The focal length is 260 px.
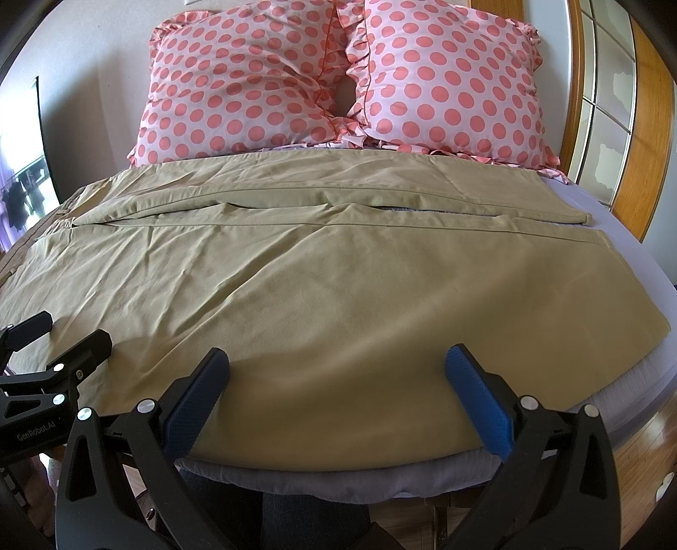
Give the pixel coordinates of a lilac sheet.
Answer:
(613, 220)

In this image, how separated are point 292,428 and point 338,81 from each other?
24.08 inches

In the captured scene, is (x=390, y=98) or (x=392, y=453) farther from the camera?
(x=390, y=98)

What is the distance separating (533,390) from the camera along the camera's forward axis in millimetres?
95

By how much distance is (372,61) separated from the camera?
0.362 metres

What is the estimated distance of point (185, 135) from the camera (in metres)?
0.365

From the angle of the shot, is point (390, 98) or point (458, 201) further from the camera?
point (390, 98)

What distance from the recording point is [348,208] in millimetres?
217

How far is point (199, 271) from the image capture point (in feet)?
0.546

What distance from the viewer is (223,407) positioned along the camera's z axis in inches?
3.82

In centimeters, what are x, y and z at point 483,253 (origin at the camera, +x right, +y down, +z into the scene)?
(11.1, -1.7, 17.7)

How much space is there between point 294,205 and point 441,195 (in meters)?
0.144

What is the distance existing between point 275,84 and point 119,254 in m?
0.410

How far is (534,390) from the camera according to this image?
0.095 metres

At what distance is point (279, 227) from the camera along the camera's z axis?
20.2 cm

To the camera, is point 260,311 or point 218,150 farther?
point 218,150

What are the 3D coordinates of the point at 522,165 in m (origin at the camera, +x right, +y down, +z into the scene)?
(0.353, -0.210, 0.374)

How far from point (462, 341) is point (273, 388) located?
9.6cm
